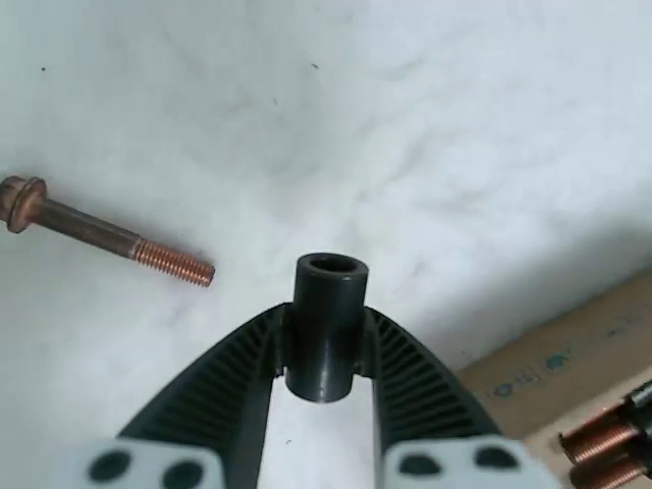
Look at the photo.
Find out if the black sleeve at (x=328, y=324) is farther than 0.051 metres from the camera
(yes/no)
Yes.
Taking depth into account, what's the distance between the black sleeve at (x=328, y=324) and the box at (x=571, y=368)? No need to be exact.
0.10 metres.
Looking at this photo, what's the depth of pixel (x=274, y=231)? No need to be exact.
0.18 metres.
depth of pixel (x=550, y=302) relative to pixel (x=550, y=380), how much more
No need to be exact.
0.03 metres.
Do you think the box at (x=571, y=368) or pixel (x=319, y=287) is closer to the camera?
Pixel (x=319, y=287).
